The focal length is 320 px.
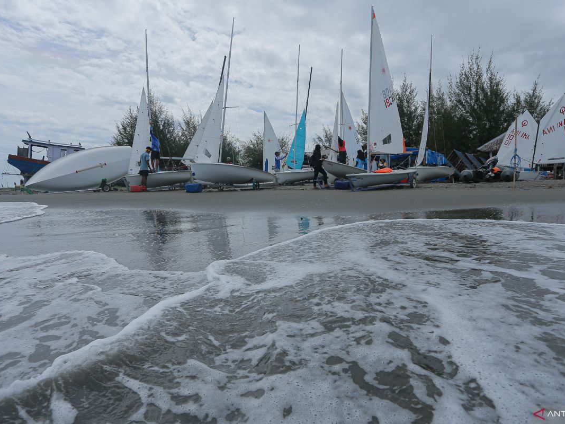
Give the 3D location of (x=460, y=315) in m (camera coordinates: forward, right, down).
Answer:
(1.46, 0.81, 0.47)

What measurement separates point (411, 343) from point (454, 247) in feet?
6.14

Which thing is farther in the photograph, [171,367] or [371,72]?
[371,72]

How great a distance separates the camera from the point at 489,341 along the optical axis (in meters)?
1.24

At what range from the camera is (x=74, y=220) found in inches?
219

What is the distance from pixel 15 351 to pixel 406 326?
1.61 m

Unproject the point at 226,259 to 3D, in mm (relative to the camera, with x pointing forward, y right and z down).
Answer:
(2581, -443, 379)

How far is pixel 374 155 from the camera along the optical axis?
13158mm

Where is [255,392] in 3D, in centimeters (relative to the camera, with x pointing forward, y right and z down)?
(101, -8, 57)

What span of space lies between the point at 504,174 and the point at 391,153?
5.82 meters

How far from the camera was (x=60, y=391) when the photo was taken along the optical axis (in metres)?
1.04

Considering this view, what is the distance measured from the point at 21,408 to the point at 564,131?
63.0 feet

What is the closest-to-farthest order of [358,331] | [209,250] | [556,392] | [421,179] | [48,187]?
1. [556,392]
2. [358,331]
3. [209,250]
4. [421,179]
5. [48,187]

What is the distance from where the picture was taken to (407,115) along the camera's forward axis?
86.8 ft

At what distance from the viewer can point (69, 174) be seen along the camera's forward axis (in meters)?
17.4

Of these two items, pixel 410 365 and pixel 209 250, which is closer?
pixel 410 365

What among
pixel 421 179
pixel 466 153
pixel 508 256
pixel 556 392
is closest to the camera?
pixel 556 392

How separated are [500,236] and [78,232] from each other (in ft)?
16.4

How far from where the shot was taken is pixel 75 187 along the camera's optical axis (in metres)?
17.9

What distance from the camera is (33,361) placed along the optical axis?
1226 millimetres

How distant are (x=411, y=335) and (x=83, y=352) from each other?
1.29 meters

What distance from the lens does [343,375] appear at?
107cm
